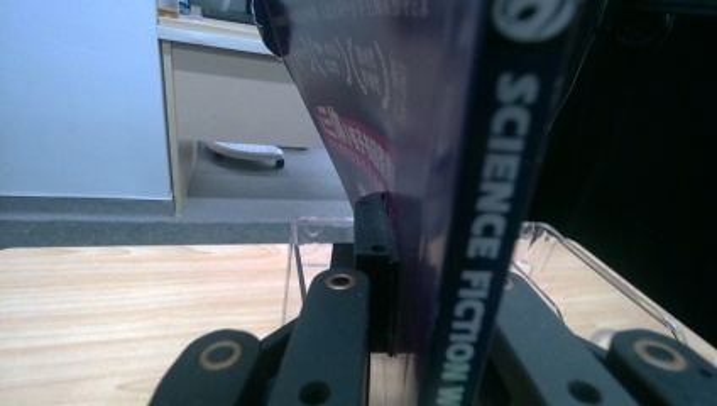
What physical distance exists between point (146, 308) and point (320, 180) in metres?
1.682

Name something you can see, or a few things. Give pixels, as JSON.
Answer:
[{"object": "book", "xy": [440, 170]}, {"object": "rack wall", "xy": [296, 254]}]

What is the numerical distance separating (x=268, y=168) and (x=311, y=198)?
0.384 metres

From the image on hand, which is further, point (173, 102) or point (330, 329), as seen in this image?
point (173, 102)

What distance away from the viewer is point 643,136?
51.82 inches

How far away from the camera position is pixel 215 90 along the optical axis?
134.1 centimetres

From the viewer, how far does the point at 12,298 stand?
33.5cm

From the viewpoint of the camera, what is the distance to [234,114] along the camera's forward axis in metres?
1.405

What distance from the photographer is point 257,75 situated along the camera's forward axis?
135.2 cm

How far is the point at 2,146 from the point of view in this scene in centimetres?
123.8

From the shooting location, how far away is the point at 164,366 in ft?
0.999

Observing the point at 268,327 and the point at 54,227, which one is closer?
the point at 268,327

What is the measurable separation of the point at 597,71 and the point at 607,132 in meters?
0.256

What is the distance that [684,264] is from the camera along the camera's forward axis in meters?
1.202

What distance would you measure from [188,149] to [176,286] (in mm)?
1462

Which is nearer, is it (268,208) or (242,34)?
(242,34)

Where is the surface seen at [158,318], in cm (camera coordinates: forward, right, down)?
(34.3, -18.9, 10.9)

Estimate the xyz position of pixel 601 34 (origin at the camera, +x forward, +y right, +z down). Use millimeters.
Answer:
(1296, 863, -601)
